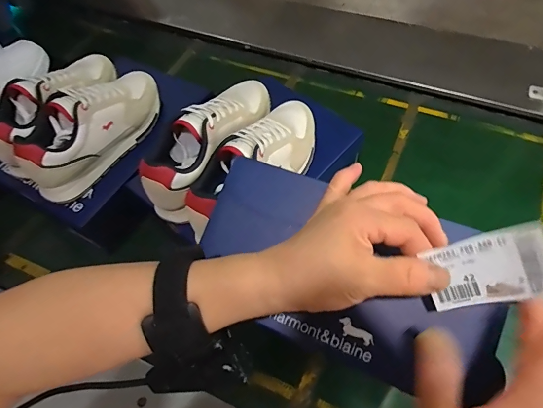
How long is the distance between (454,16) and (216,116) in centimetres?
207.7

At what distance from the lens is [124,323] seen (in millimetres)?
228

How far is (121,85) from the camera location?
0.657 meters

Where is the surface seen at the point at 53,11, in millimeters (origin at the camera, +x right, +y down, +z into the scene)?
(-659, -581, 1158)

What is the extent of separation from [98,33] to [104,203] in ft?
2.155

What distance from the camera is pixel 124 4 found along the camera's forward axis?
122.4cm

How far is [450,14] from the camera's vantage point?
2.062 metres

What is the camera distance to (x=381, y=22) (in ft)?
3.054

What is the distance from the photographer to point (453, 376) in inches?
7.50

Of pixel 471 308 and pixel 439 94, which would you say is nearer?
pixel 471 308

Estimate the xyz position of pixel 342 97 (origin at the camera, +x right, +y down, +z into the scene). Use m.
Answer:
(0.167, -0.250, 0.871)

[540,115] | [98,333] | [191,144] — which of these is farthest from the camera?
[540,115]

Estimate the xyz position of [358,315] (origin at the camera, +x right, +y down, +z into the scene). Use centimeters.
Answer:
(6.5, 8.3, 27.5)

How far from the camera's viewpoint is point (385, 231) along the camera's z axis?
0.755 ft

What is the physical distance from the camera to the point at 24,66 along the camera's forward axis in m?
0.710

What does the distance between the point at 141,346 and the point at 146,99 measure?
52.0cm

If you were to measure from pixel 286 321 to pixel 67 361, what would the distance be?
0.145 metres

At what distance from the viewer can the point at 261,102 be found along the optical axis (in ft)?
2.046

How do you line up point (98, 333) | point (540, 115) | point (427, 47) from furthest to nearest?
1. point (427, 47)
2. point (540, 115)
3. point (98, 333)

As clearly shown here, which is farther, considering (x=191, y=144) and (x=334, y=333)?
(x=191, y=144)

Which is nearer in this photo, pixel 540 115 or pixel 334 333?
pixel 334 333

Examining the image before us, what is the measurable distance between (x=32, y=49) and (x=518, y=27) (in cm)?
225.2

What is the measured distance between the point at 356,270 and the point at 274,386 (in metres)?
0.397
